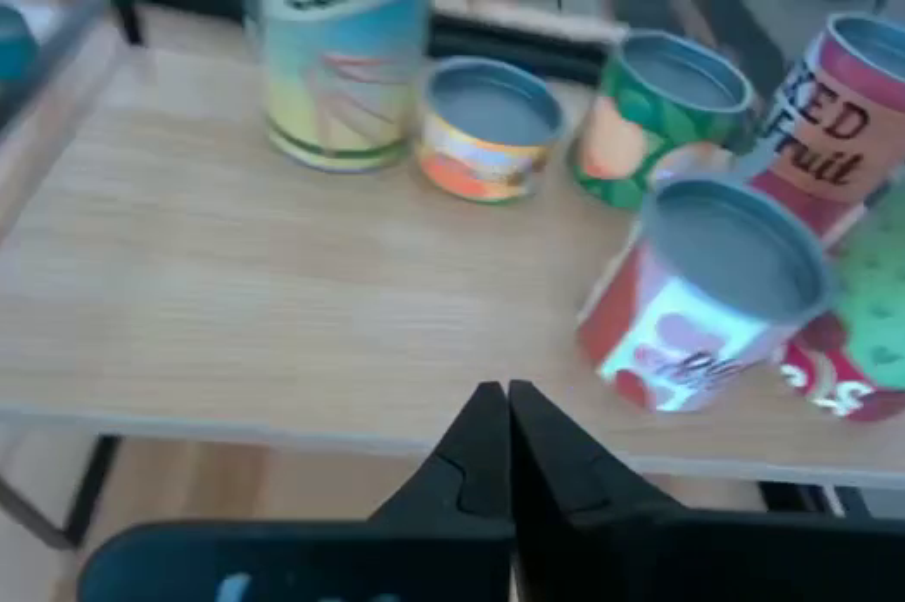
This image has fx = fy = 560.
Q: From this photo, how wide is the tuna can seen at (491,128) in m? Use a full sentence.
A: In reality, the tuna can seen at (491,128) is 0.058 m wide.
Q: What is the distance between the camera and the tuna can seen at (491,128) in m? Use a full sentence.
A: The camera sees the tuna can seen at (491,128) at a depth of 0.242 m.
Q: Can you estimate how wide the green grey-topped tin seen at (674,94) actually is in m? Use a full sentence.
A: The width across the green grey-topped tin seen at (674,94) works out to 0.069 m.
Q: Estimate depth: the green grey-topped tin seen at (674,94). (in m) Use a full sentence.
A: The z-distance from the camera to the green grey-topped tin seen at (674,94) is 0.246 m.
